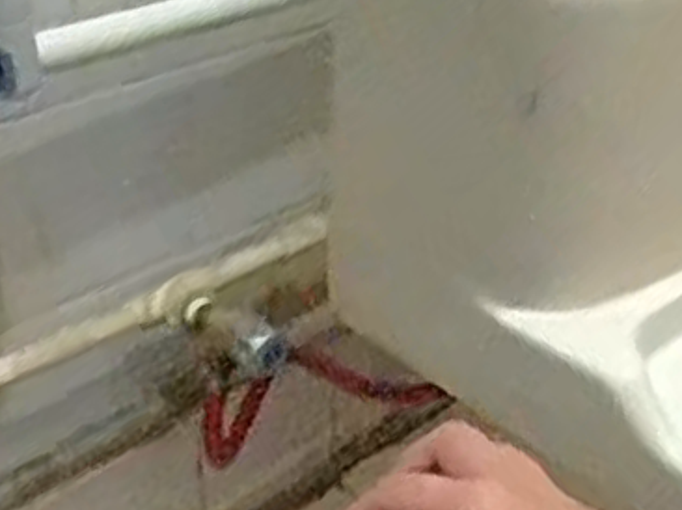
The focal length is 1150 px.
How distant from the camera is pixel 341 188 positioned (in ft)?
2.229

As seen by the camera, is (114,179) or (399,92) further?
(114,179)

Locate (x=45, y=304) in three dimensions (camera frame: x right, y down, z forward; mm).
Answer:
(-196, 32, 787)

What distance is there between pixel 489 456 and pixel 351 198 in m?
0.279

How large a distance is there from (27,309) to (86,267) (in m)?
0.047

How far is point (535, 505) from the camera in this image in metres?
0.405

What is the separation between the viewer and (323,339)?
793mm

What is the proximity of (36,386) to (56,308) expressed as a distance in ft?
0.253

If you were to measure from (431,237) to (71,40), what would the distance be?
0.740 ft

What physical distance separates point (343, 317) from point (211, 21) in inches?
7.94

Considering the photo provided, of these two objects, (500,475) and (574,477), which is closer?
(500,475)

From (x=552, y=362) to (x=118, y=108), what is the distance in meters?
0.326

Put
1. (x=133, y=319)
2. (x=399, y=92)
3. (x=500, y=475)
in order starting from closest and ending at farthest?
1. (x=500, y=475)
2. (x=399, y=92)
3. (x=133, y=319)

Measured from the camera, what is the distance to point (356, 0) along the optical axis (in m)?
0.603

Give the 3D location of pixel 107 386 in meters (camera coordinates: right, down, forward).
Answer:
(-0.175, 0.098, 0.886)

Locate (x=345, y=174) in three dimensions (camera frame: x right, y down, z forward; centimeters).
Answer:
(0.3, -4.7, 67.1)

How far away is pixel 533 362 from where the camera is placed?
1.949 ft

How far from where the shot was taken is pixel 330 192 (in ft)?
2.262

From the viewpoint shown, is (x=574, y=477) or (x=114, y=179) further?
(x=114, y=179)

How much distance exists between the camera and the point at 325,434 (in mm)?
1037

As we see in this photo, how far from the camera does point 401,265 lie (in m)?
0.662

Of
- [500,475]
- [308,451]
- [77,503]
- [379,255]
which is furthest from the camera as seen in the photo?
[308,451]

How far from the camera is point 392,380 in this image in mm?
736
